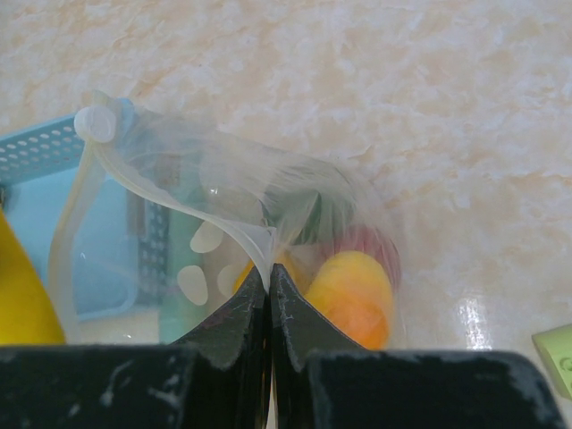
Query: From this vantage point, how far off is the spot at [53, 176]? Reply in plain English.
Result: 47.9cm.
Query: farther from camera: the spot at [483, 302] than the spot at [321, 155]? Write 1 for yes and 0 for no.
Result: 0
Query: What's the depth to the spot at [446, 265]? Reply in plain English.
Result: Roughly 34.1cm.
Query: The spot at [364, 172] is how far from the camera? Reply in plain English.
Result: Looks like 38.3cm.
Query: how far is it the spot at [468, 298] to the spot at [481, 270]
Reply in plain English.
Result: Best guess: 2.7cm.
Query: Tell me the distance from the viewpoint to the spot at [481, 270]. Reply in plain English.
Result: Close to 33.3cm.
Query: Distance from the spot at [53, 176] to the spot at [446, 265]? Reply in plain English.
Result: I get 46.6cm.
